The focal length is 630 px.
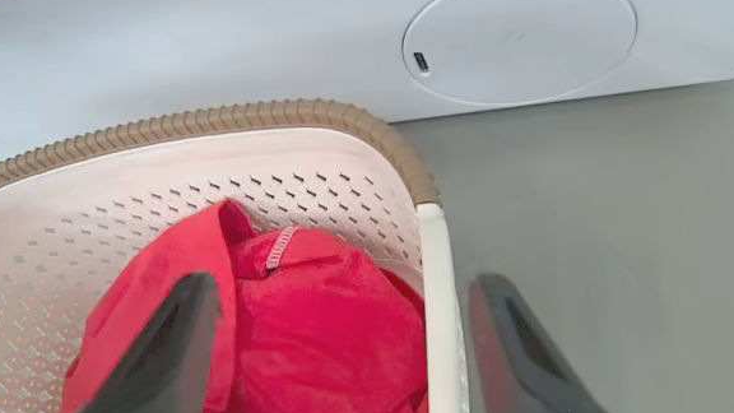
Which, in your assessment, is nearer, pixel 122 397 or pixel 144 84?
pixel 122 397

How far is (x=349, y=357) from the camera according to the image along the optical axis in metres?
0.312

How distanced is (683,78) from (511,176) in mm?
107

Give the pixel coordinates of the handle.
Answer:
[442,365]

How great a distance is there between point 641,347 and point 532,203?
0.314 feet

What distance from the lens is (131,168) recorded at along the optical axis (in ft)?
1.055

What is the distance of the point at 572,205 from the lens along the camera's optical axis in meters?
0.365

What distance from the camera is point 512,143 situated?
386 mm

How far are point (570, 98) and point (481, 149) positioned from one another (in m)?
0.059

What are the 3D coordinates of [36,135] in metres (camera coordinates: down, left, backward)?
(-0.050, 0.239, -0.433)

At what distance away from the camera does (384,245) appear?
35.0cm

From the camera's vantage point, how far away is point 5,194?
32.9 cm

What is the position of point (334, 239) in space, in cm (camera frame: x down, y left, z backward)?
(1.8, 1.8, -33.3)

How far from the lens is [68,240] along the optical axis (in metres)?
0.358

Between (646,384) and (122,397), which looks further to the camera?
(646,384)

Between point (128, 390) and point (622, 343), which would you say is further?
point (622, 343)

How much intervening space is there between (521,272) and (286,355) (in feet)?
0.466

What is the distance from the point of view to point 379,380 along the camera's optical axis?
307 mm
